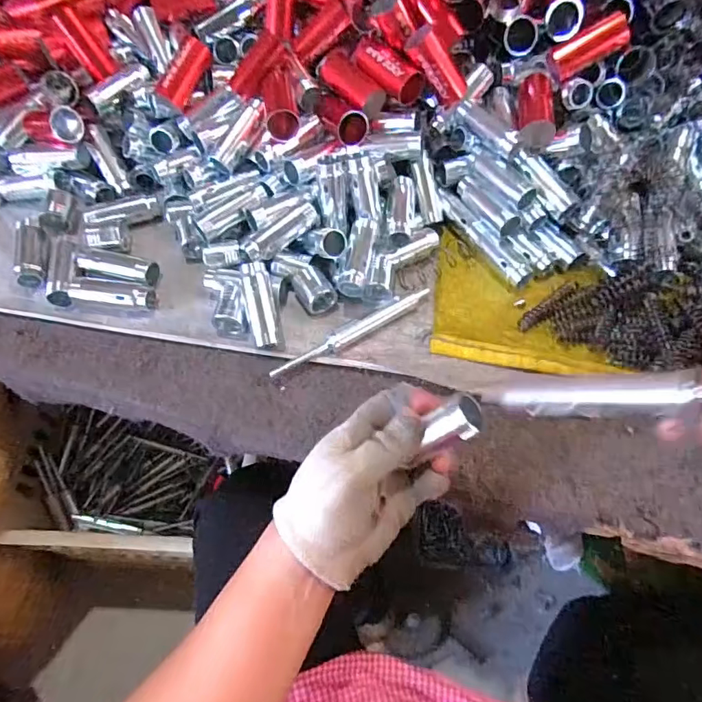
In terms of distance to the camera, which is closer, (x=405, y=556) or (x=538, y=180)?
(x=538, y=180)

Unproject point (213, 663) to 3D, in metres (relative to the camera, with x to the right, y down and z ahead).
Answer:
(-0.076, 0.173, 0.271)

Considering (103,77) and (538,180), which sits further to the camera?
(103,77)

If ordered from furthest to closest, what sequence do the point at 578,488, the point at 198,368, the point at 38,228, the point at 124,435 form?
1. the point at 124,435
2. the point at 38,228
3. the point at 198,368
4. the point at 578,488

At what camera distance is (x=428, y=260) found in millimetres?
456

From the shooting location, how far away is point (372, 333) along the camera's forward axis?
0.425m

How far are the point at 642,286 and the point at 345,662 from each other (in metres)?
0.414

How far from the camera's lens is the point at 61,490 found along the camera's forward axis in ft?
2.435

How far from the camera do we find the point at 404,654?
30.96 inches

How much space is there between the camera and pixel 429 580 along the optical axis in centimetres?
82.9

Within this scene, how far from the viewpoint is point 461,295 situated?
0.446 m

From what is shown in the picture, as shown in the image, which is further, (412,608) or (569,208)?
(412,608)

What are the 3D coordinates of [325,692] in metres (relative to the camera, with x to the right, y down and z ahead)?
(-0.022, 0.293, 0.420)

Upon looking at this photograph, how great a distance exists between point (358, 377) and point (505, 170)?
0.228 meters

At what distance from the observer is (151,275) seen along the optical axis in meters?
0.438

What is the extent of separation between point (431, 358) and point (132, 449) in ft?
1.944

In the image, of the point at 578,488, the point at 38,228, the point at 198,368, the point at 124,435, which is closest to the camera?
the point at 578,488

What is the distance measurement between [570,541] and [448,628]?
0.820ft

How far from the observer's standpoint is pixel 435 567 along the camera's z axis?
83.7 centimetres

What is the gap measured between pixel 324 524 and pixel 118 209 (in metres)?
0.382

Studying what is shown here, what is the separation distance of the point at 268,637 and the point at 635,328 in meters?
0.353

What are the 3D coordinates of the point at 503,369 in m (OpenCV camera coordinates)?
(0.126, 0.016, 0.404)

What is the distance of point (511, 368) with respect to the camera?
40.4 centimetres
